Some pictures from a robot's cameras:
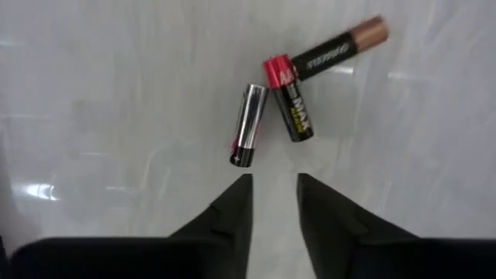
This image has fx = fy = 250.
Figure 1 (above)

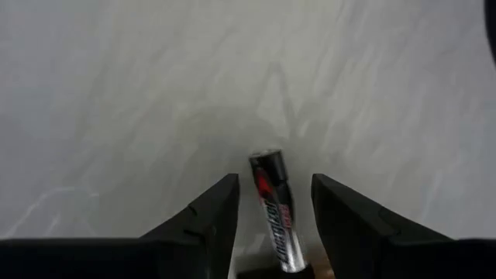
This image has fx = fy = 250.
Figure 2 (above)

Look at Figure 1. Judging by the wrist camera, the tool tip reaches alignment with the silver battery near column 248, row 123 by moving up.
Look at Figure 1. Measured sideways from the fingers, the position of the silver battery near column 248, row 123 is 1 centimetre left.
